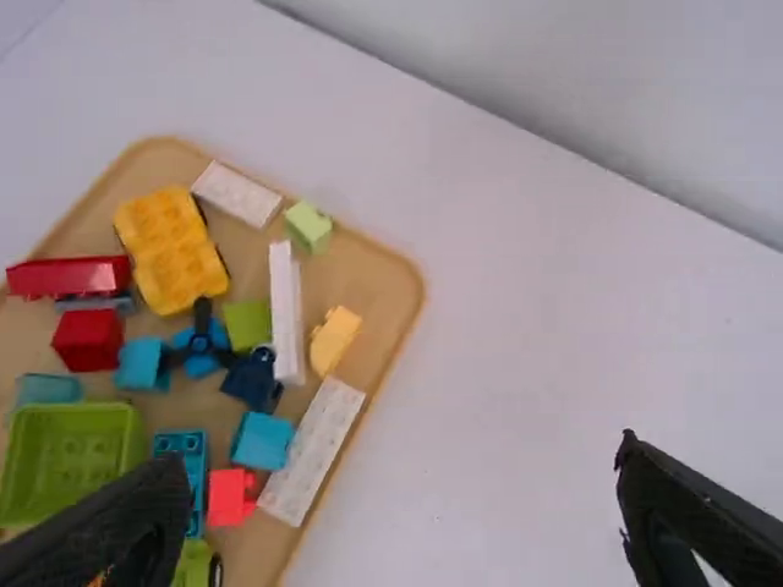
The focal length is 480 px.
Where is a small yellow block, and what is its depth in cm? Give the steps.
Pixel: (333, 339)
Edge pixels: (312, 369), (348, 310)
Apparent size = √((348 − 312)² + (369 − 310)²) = 69 px
Actual size ≈ 4.8 cm
Depth = focal length × actual size / apparent size = 480 × 4.8 / 69 = 33.4 cm
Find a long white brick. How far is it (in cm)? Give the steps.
Pixel: (315, 451)
Edge pixels: (277, 517), (347, 384)
Apparent size = √((347 − 277)² + (517 − 384)²) = 150 px
Actual size ≈ 9.6 cm
Depth = focal length × actual size / apparent size = 480 × 9.6 / 150 = 30.7 cm
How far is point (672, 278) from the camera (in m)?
0.426
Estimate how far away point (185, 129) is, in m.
0.405
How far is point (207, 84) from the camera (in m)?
0.423
